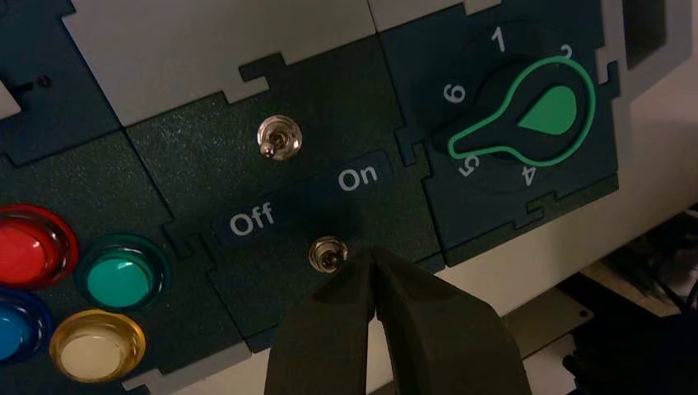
**Question:** Where in the image do you see the green knob, and how far from the camera (in m)? (Use N/A if it's out of view.)
**Answer:** 527,123, 0.138 metres

**Question:** Tell me if the surface at 40,16 is nearer to the camera than 0.06 metres.
**Answer:** no

**Question:** If you stretched a string from the surface at 489,199 straight to the surface at 295,281, how long would it be?
**Answer:** Just about 0.097 metres.

**Question:** Where in the image can you see the bottom switch? (Use N/A if it's out of view.)
**Answer:** 328,254

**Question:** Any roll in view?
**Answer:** no

**Question:** The silvery collar at 278,138 and the surface at 151,161: distance? (Use N/A if it's out of view.)
**Answer:** The distance is about 0.048 metres.

